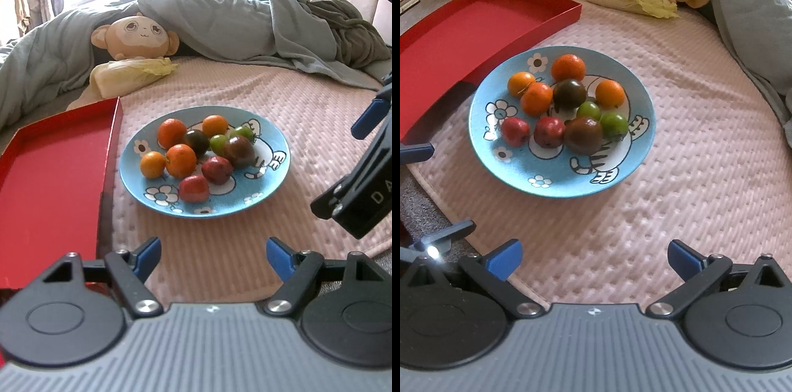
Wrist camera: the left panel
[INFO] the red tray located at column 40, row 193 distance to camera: 27.0 centimeters.
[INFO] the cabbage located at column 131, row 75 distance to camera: 41.7 centimeters.
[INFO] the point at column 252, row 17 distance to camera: 47.3 centimeters.
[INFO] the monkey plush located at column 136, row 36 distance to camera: 44.6 centimeters.
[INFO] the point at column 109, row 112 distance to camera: 37.7 centimeters.
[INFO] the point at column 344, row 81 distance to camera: 40.9 centimeters.
